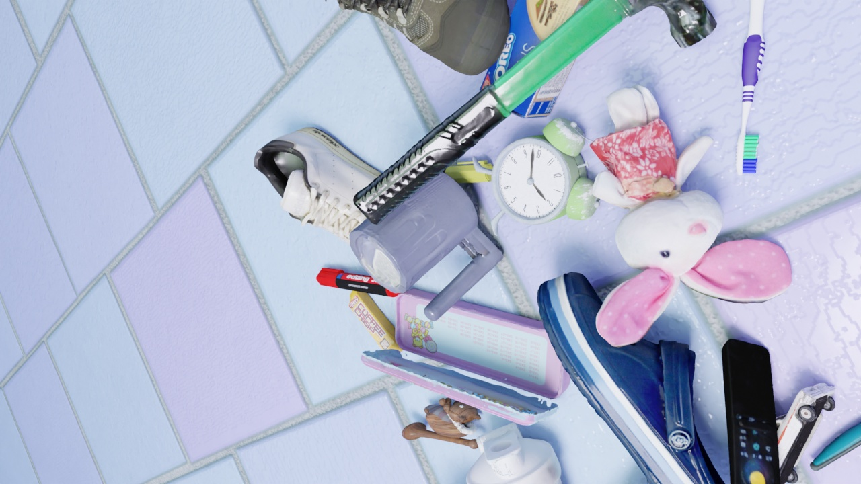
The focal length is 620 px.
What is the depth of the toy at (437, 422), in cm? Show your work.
Edges: (401, 433), (477, 443)
Actual size ≈ 8.7 cm
Size in pixels = √((477 - 401)² + (443 - 433)²) = 77 px
Depth = focal length × actual size / size in pixels = 620 × 8.7 / 77 = 70.1 cm
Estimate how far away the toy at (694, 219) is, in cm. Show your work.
Edges: (639, 85), (639, 341)
Actual size ≈ 20.3 cm
Size in pixels = 341 - 85 = 256 px
Depth = focal length × actual size / size in pixels = 620 × 20.3 / 256 = 49.2 cm
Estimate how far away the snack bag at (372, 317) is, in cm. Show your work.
Edges: (353, 291), (398, 351)
Actual size ≈ 9.2 cm
Size in pixels = √((398 - 353)² + (351 - 291)²) = 75 px
Depth = focal length × actual size / size in pixels = 620 × 9.2 / 75 = 76.1 cm
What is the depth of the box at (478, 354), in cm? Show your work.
Edges: (349, 305), (569, 379)
Actual size ≈ 23.9 cm
Size in pixels = √((569 - 349)² + (379 - 305)²) = 232 px
Depth = focal length × actual size / size in pixels = 620 × 23.9 / 232 = 63.9 cm
